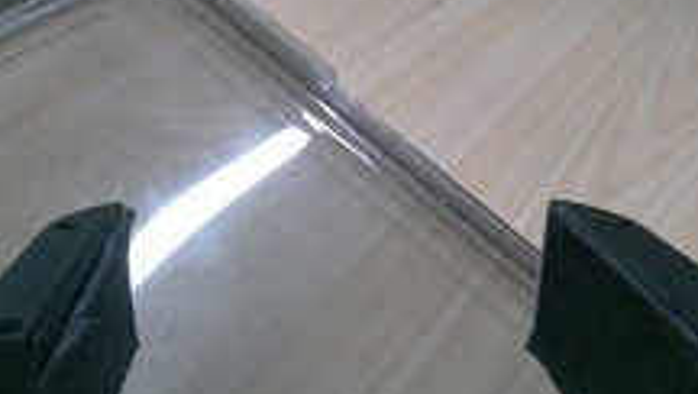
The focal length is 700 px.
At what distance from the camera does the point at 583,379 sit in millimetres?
94

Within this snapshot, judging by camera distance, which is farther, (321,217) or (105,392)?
(321,217)

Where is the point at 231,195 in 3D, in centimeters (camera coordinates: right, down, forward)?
(-3.0, 0.0, 17.1)

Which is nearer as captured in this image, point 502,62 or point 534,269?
point 534,269

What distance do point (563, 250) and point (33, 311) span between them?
2.70 inches

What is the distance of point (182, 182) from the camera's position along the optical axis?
16.9 cm

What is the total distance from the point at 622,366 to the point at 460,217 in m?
0.105

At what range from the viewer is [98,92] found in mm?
176

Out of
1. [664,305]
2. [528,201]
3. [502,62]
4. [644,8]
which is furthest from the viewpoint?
[644,8]

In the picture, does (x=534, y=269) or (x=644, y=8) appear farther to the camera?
(x=644, y=8)

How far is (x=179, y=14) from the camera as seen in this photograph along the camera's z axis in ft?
0.651

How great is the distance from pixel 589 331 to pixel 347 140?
4.30 inches

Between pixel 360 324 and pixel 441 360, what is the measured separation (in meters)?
0.020

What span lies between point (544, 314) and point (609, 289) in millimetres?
20

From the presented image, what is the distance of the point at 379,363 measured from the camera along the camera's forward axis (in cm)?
16.0

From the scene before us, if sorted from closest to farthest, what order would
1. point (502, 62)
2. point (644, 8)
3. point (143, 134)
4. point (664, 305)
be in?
point (664, 305)
point (143, 134)
point (502, 62)
point (644, 8)

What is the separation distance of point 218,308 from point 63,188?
4.6 centimetres

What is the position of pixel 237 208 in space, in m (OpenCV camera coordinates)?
(-0.028, 0.003, 0.170)

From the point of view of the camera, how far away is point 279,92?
0.194 metres

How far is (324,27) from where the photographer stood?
0.217 meters

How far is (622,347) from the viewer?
8.5 cm

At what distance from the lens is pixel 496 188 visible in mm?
202

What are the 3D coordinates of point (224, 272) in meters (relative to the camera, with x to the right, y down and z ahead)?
(-0.029, 0.018, 0.160)
